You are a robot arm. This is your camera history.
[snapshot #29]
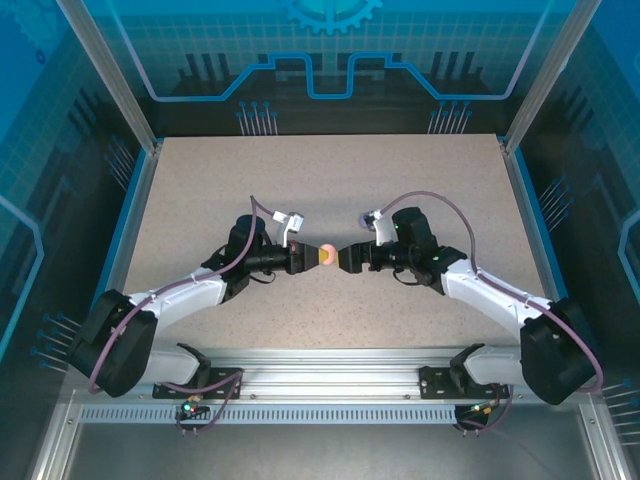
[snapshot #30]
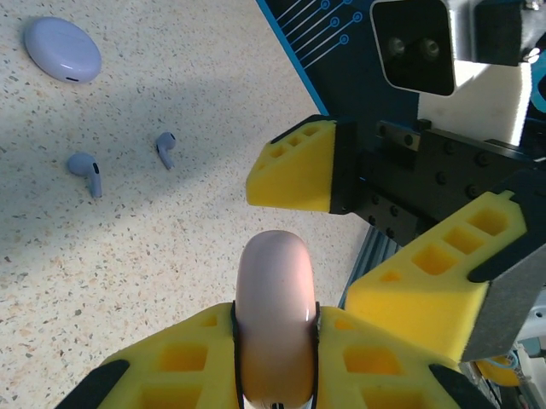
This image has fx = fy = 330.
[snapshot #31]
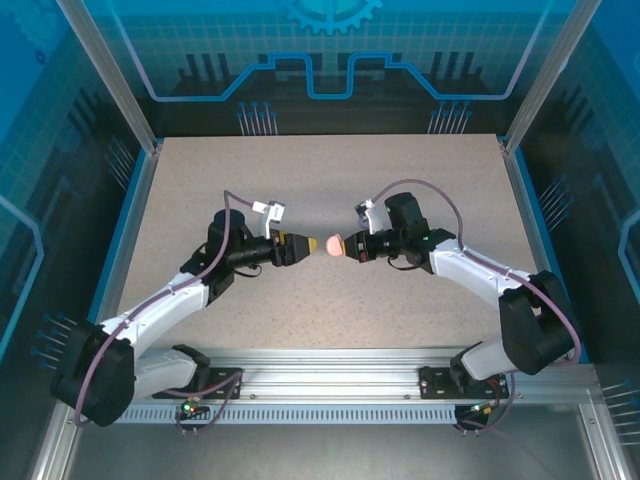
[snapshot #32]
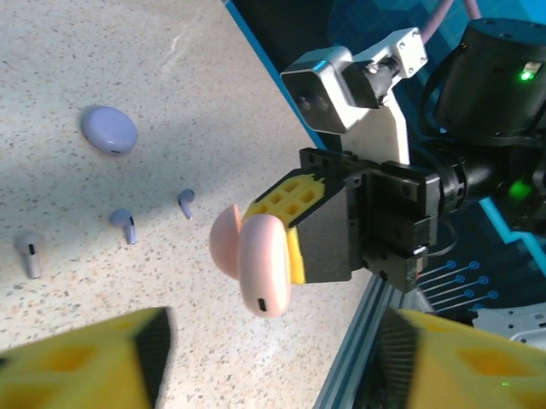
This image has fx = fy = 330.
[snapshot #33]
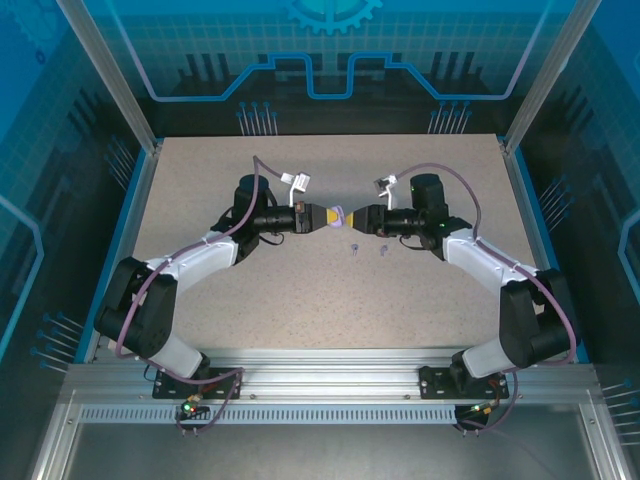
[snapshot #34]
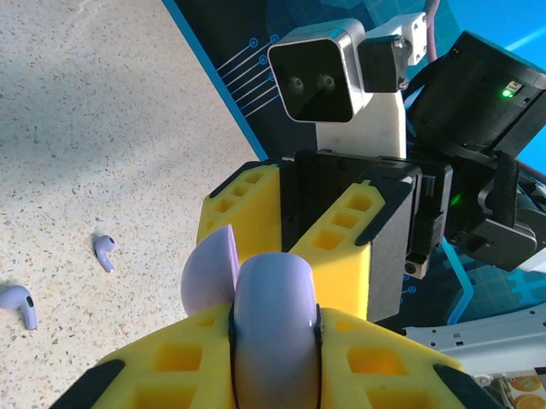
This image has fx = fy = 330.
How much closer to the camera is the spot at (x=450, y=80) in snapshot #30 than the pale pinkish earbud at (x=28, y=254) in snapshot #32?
9.1 cm
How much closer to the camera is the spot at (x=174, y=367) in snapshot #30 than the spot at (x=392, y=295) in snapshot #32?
55.4 cm
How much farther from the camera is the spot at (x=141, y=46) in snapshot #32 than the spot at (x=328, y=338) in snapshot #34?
36.2 cm
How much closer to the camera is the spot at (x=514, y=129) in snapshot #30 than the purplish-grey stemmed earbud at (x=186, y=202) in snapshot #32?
21.0 cm
